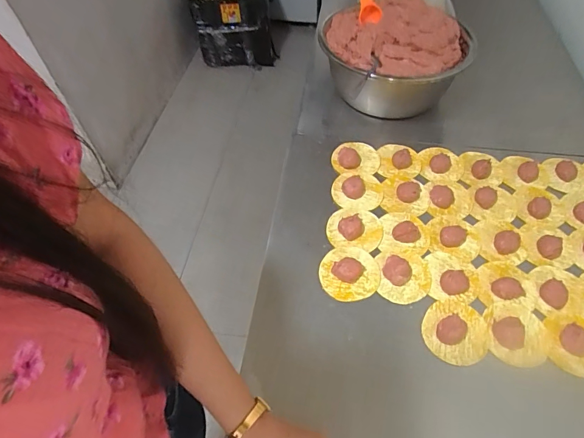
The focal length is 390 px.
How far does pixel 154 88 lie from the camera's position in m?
2.12

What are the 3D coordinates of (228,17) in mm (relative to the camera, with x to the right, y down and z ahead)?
(-329, -1059, 2039)

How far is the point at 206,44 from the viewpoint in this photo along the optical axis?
7.041 feet

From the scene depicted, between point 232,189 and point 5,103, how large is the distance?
212.9 centimetres

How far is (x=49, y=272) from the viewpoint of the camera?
0.20 m

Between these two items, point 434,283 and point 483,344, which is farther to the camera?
point 434,283

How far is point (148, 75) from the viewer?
6.925 feet

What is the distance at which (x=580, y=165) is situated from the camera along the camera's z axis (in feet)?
2.10

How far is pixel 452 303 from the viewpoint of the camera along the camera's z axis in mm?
518

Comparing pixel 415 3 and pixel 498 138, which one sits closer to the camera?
pixel 415 3

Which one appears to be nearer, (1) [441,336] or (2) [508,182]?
(1) [441,336]

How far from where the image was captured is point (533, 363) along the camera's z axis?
0.48m

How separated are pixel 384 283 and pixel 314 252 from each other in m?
0.11

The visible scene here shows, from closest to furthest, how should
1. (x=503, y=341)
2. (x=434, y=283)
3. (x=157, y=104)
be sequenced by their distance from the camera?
1. (x=503, y=341)
2. (x=434, y=283)
3. (x=157, y=104)

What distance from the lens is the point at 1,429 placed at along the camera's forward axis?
0.17m

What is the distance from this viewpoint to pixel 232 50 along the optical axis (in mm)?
2152

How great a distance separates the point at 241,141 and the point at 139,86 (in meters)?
0.61

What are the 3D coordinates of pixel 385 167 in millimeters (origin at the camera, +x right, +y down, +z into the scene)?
(163, -89, 663)

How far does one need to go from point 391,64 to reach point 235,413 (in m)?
0.60

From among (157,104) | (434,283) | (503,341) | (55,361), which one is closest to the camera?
(55,361)

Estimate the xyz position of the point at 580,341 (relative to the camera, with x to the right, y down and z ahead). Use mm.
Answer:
(357, 152, 466)

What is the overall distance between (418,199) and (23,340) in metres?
0.55

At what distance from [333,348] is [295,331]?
0.05 m
